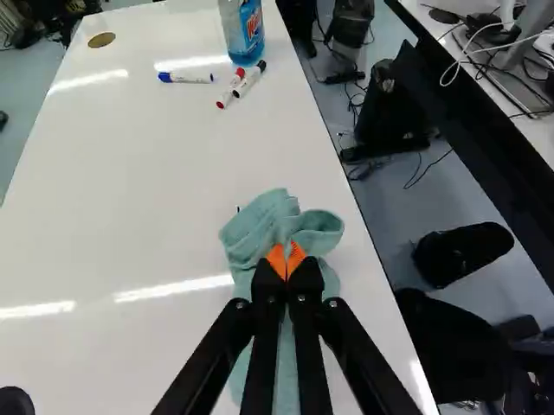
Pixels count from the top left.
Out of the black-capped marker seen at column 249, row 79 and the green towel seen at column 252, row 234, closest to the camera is the green towel.
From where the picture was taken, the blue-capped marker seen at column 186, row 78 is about 0.455 m away.
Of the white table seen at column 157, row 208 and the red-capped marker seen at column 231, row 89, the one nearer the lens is the white table.
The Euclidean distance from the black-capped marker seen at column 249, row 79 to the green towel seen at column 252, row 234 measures 0.404 m.
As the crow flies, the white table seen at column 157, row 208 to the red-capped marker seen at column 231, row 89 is 0.291 m.
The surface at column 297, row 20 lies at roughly 1.701 m from the camera.
